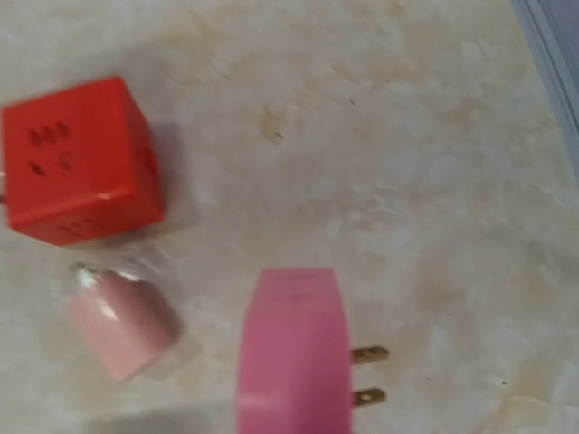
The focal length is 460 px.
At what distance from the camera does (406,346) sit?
0.756ft

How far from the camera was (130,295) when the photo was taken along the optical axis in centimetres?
19.7

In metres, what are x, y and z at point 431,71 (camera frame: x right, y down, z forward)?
(0.089, -0.088, 0.266)

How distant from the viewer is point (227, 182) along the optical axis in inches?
9.61

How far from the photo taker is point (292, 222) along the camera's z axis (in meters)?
0.24

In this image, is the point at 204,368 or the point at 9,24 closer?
the point at 204,368

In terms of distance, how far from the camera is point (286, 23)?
26.9cm

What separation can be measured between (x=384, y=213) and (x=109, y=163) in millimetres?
142

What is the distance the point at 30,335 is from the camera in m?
0.22

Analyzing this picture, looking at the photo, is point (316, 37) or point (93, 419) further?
point (316, 37)

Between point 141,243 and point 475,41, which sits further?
point 475,41

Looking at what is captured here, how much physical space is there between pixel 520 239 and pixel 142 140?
0.21 meters

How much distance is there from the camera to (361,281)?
23.7 centimetres

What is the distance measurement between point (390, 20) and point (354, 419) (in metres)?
0.23

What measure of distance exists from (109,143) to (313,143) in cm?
11.2

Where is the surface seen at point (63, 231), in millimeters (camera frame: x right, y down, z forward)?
(-103, 7, 202)

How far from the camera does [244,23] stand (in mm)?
267

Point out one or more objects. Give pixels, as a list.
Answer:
- pink plug (292, 353)
